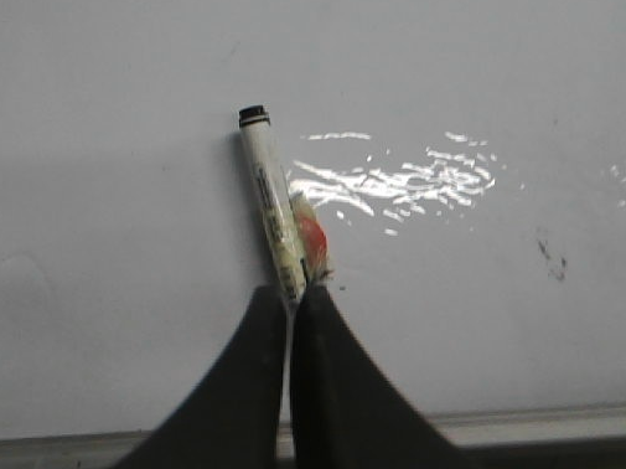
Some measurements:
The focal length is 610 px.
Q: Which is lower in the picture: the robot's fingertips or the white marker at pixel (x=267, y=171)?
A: the robot's fingertips
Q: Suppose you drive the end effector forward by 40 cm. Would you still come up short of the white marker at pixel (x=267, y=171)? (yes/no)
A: no
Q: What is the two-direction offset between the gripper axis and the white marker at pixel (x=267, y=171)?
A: 0.9 cm left, 3.8 cm down
